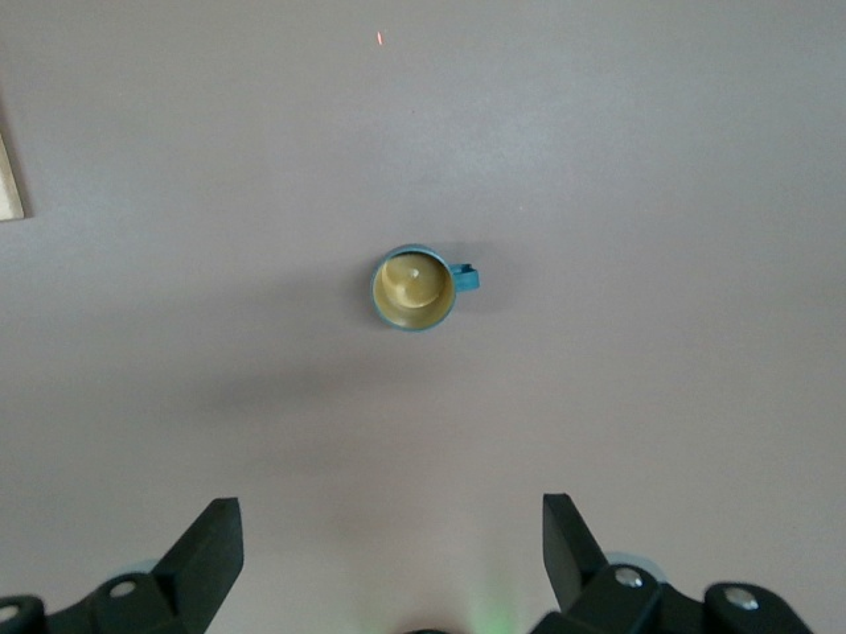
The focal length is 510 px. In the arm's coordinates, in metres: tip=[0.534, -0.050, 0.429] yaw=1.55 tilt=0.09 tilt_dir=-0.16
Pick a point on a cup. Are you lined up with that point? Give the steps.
Cup: pixel (415, 287)
Spot straight below the gripper: (417, 294)
Error right in the image ≈ -0.002 m
Error up in the image ≈ 0.008 m
Image right, in the arm's axes = (cos(yaw), sin(yaw)) = (cos(1.55), sin(1.55)) = (0.021, 1.000)
Image up, in the arm's axes = (-sin(yaw), cos(yaw)) = (-1.000, 0.021)
Move = error right × image right + error up × image up = -0.002 × (0.021, 1.000) + 0.008 × (-1.000, 0.021) = (-0.008, -0.002) m
Goal = tip + move = (0.534, -0.050) + (-0.008, -0.002) = (0.526, -0.052) m
Distance to move = √((-0.008)² + (-0.002)²) = 0.008 m
Lined up (within 0.02 m)? 0.008 < 0.02, so yes
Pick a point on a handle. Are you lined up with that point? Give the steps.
Handle: pixel (465, 276)
Spot straight below the gripper: (417, 294)
Error right in the image ≈ 0.049 m
Error up in the image ≈ 0.029 m
Image right, in the arm's axes = (cos(yaw), sin(yaw)) = (cos(1.55), sin(1.55)) = (0.021, 1.000)
Image up, in the arm's axes = (-sin(yaw), cos(yaw)) = (-1.000, 0.021)
Move = error right × image right + error up × image up = 0.049 × (0.021, 1.000) + 0.029 × (-1.000, 0.021) = (-0.028, 0.050) m
Goal = tip + move = (0.534, -0.050) + (-0.028, 0.050) = (0.506, 0.000) m
Distance to move = √((-0.028)² + 0.050²) = 0.057 m
Lined up (within 0.02 m)? 0.057 ≥ 0.02, so no
